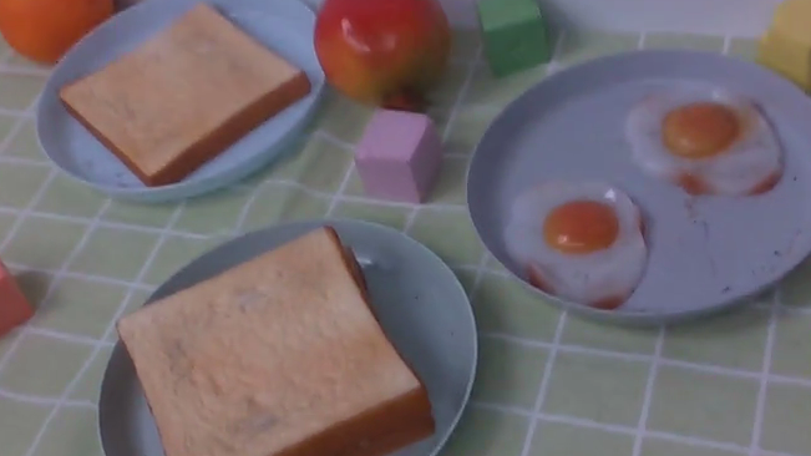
Question: Going from the bottom of the image toward the top, which do you get to later: the toast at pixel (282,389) or the fried egg at pixel (576,224)?
Answer: the fried egg

Question: On a slide of this picture viewed from its reverse side, which way from the fried egg at pixel (576,224) is the toast, left or right?
Answer: right

Question: Would the claim that the pink cube at pixel (399,146) is smaller than the toast be incorrect for the real objects?
Answer: no

Question: If this photo were flipped horizontally, left to right, would the fried egg at pixel (576,224) be on the right or left side of the pink cube at pixel (399,146)?
Answer: left

Question: If objects were handed over in order from the top of the image to the bottom, which of the toast or the pink cube at pixel (399,146) would be handed over last?
Answer: the toast

Question: Would it be wrong to call the toast the smaller one compared with the pink cube at pixel (399,146)?
Answer: yes

